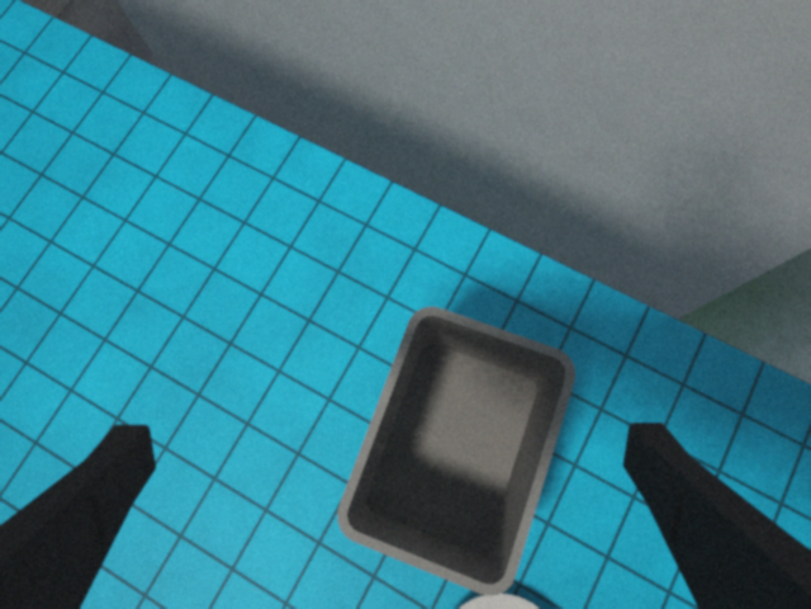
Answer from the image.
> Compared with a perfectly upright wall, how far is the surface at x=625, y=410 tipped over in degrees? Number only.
90
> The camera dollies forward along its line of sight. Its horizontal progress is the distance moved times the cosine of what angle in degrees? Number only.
76
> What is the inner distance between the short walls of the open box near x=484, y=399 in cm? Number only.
9
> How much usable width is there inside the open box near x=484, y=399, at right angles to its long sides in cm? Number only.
7
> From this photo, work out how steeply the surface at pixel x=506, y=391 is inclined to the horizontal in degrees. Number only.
0
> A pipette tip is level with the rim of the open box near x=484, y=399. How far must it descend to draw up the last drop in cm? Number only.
7
